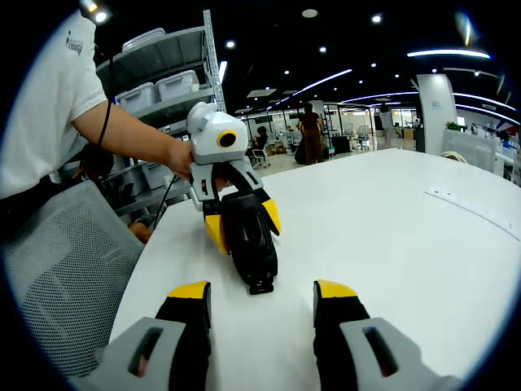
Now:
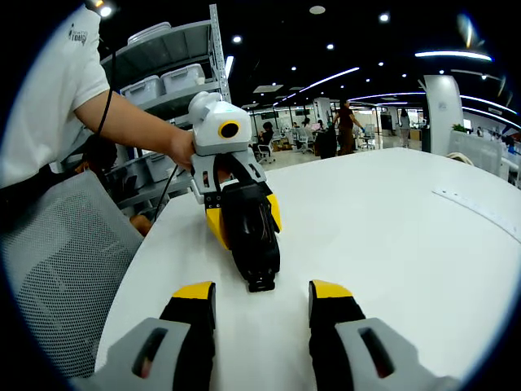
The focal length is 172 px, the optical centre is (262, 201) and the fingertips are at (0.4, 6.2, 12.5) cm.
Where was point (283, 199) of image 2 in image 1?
[281, 203]
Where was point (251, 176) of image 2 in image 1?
[249, 183]
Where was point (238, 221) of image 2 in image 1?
[237, 228]
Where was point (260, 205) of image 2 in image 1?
[257, 214]
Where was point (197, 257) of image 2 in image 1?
[197, 263]
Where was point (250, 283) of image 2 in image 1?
[250, 286]
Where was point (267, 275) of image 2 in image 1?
[266, 278]
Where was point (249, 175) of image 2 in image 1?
[247, 182]
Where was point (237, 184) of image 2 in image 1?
[236, 193]
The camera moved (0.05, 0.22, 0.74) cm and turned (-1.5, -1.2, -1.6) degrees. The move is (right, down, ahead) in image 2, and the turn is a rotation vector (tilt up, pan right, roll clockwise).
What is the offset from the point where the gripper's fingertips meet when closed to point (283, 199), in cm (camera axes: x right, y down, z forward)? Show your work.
Match in image 1: (281, 203)
Lens distortion: small
With the camera's turn undone = (281, 203) rotated by (1.5, 1.2, 1.6) degrees = (285, 199)
Parallax in x = 285 - 283 = 2 px, too small to triangulate
Depth ≈ 33.8 cm
Right of the camera = (x - centre x) * depth / focal length = (283 - 262) * 33.8 / 172 = 4.1 cm
Down from the camera = (y - centre y) * depth / focal length = (199 - 201) * 33.8 / 172 = -0.4 cm
Offset = (right, down, depth) - fingertips = (4.1, -0.4, 33.8) - (0.4, 6.2, 12.5) = (3.7, -6.6, 21.3) cm
Between the fingers? no
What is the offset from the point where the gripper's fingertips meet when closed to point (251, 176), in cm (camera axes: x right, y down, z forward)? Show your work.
Match in image 1: (249, 183)
Lens distortion: small
With the camera's turn undone = (249, 183) rotated by (1.5, 1.2, 1.6) degrees = (253, 178)
Parallax in x = 253 - 251 = 2 px, too small to triangulate
Depth ≈ 23.7 cm
Right of the camera = (x - centre x) * depth / focal length = (251 - 262) * 23.7 / 172 = -1.5 cm
Down from the camera = (y - centre y) * depth / focal length = (176 - 201) * 23.7 / 172 = -3.4 cm
Offset = (right, down, depth) - fingertips = (-1.5, -3.4, 23.7) - (0.4, 6.2, 12.5) = (-1.9, -9.6, 11.2) cm
Between the fingers? no
